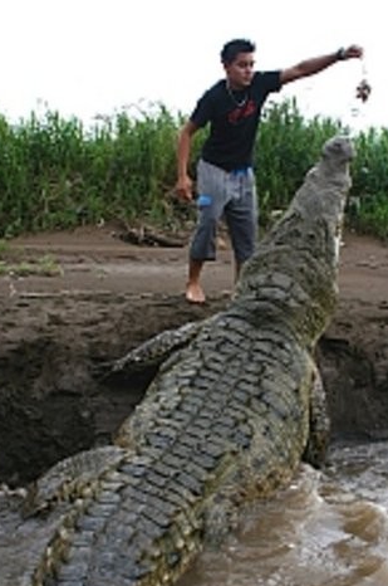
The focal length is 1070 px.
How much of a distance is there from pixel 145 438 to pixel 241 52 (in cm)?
293

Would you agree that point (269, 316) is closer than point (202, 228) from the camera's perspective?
Yes

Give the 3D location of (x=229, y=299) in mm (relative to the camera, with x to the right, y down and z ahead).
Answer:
(213, 42, 6447)

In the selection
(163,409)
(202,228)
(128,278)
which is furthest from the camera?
(128,278)

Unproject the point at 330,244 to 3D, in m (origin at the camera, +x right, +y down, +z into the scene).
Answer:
(0.78, -0.27, 6.04)

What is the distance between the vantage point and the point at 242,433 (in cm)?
459

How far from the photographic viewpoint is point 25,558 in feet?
13.8

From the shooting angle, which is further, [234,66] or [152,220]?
[152,220]

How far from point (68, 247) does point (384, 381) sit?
4.18 m

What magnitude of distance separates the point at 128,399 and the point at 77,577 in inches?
90.1

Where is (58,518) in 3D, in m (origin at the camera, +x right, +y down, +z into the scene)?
(-0.55, 0.92, 4.32)

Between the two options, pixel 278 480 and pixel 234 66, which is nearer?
pixel 278 480

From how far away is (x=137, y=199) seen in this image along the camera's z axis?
10.7 m

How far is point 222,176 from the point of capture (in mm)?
6562

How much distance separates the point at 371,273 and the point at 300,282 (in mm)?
3031

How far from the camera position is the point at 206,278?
26.1 ft

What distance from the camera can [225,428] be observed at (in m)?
4.53

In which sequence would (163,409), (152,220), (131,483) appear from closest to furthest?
(131,483)
(163,409)
(152,220)

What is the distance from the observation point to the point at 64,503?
171 inches

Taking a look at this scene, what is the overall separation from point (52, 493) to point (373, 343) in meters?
2.43

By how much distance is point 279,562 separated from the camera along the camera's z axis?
4131 mm

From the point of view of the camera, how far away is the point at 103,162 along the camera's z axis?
10.9m

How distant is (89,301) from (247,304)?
1268 millimetres
